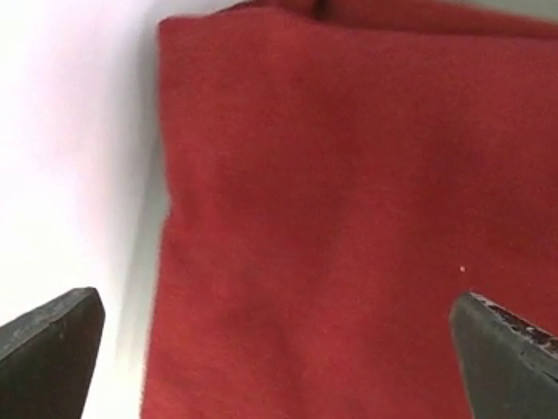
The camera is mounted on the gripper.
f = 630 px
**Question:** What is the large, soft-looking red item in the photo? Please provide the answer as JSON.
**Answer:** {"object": "piece of red fabric"}

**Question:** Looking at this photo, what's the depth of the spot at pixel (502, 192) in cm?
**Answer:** 18 cm

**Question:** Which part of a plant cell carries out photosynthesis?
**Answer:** Photosynthesis takes place in the chloroplasts of a plant cell.

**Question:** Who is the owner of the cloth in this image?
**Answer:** The photo does not provide any means of telling who owns the cloth.

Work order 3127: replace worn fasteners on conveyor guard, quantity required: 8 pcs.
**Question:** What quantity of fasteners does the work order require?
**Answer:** 8 pcs

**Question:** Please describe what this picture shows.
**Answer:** The picture shows a piece of red fabric lying on a pale surface, with the dark tips of a gripper visible at the lower left and lower right edges.

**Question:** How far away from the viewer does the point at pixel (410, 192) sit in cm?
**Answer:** 19 cm

